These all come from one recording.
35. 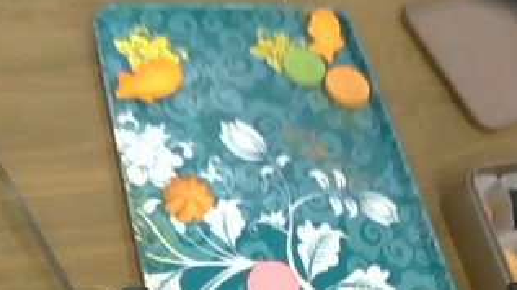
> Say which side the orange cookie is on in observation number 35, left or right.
Right
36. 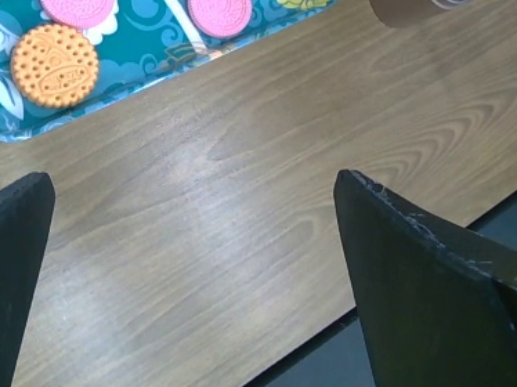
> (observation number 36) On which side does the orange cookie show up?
Left
